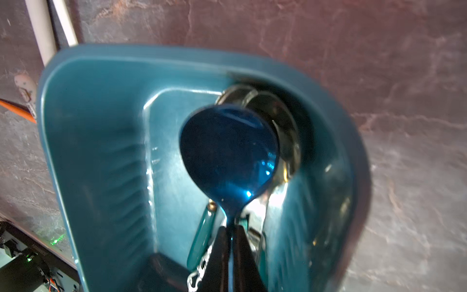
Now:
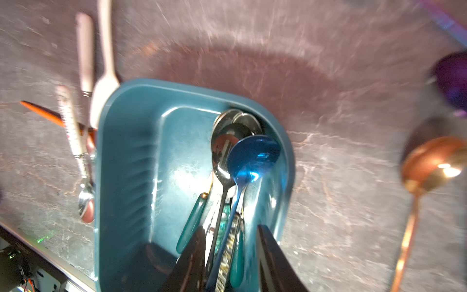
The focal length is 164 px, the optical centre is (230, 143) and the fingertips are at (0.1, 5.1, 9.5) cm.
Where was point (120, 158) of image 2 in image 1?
[93, 168]
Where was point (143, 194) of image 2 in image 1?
[138, 204]
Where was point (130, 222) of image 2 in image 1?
[126, 238]
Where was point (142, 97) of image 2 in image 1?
[94, 81]
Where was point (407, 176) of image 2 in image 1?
out of view
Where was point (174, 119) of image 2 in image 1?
[161, 109]
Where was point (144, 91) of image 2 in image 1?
[90, 69]
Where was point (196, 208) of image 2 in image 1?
[203, 220]
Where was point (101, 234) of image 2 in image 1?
[83, 265]
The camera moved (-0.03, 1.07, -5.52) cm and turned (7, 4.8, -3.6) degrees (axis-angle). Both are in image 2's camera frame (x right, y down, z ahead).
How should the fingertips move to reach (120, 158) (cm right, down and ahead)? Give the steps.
In image 1: (93, 168)
Lens distortion: small
With the camera's turn undone = (93, 168) rotated by (-7, -4.8, 3.6) degrees = (62, 182)
Shift in x = 62 - 120 = -58 px
Pixels from centre = 62 - 230 = -168 px
Depth = (focal length × move right - pixels from centre × move ahead) / shift = (164 × (-0.03) - (-168) × (-5.52)) / (-58) = (-4.92 - 927.36) / (-58) = -932.28 / (-58) = 16.1 cm
Right of the camera = (x - centre x) × depth / focal length = (120 - 230) × 16.1 / 164 = -10.8 cm
Down from the camera = (y - centre y) × depth / focal length = (158 - 143) × 16.1 / 164 = 1.5 cm
From the fingertips = (right, down, depth) - fingertips = (-10.8, 1.5, 16.1) - (0.1, 5.1, 9.5) = (-10.9, -3.6, 6.6) cm
If I closed now, would that point be between the fingertips? no
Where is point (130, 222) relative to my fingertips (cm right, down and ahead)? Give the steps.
In image 1: (126, 238)
Lens distortion: small
With the camera's turn undone = (126, 238) rotated by (-7, -4.8, 3.6) degrees = (88, 266)
Shift in y = 266 - 222 = 44 px
Pixels from centre = 266 - 143 = 123 px
Depth = (focal length × move down - pixels from centre × move ahead) / shift = (164 × 1.07 - 123 × (-5.52)) / 44 = (175.48 - (-678.96)) / 44 = 854.44 / 44 = 19.4 cm
Right of the camera ≈ -11.9 cm
Down from the camera ≈ 8.7 cm
From the fingertips = (right, down, depth) - fingertips = (-11.9, 8.7, 19.4) - (0.1, 5.1, 9.5) = (-12.0, 3.6, 9.9) cm
If I closed now, would that point be between the fingertips? no
